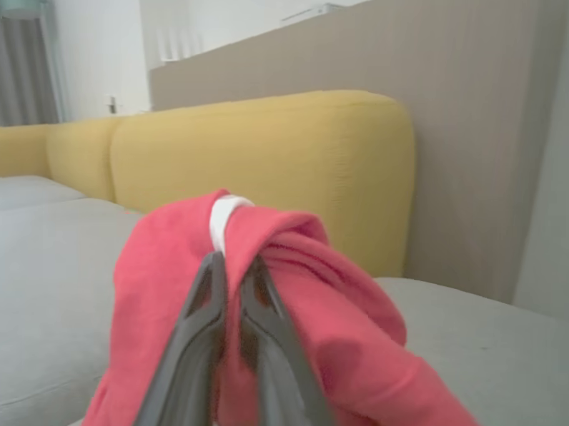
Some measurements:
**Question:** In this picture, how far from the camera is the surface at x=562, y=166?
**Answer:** 0.88 m

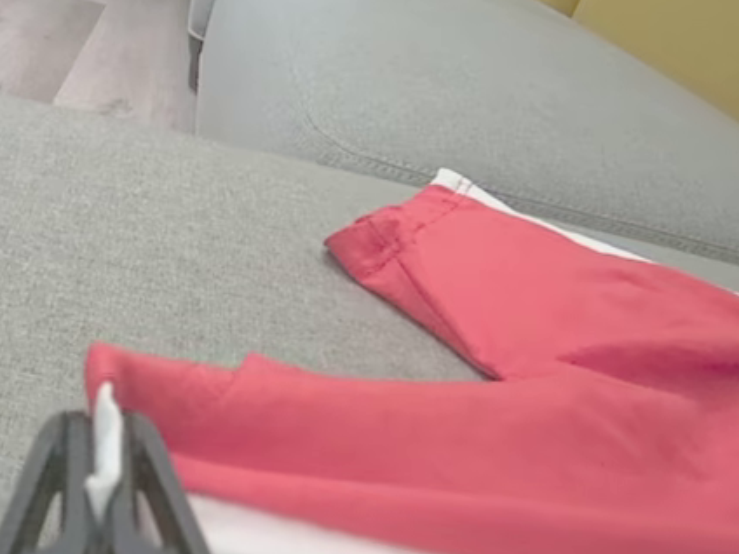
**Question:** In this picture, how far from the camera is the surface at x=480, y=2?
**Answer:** 1.18 m

